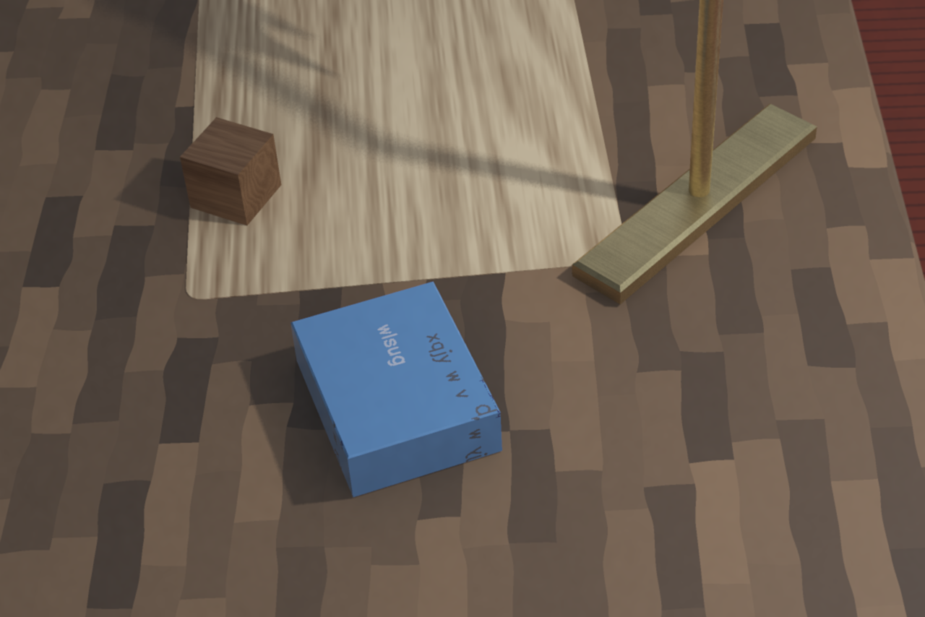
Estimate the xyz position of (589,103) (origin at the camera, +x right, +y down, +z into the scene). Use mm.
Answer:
(68, -110, 949)

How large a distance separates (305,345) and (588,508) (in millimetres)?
148

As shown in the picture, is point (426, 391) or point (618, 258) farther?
point (618, 258)

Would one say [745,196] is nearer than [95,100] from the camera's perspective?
Yes

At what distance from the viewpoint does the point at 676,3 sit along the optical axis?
1011 mm

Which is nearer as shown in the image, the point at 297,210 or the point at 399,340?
the point at 399,340

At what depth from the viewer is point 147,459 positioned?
788mm

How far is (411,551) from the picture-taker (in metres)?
0.745

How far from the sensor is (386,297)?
81.4 centimetres

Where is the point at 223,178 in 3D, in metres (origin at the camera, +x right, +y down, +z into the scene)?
(-0.119, -0.065, 0.876)

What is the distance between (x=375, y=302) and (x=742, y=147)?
0.219 m

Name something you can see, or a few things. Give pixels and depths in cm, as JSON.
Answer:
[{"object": "cube", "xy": [231, 170], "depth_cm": 87.1}]

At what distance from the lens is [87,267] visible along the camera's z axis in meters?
0.878

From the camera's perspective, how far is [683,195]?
0.877m

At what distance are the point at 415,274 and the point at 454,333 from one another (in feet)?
0.247

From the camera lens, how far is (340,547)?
748 millimetres

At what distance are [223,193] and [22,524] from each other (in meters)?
0.206

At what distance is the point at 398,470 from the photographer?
2.508 ft
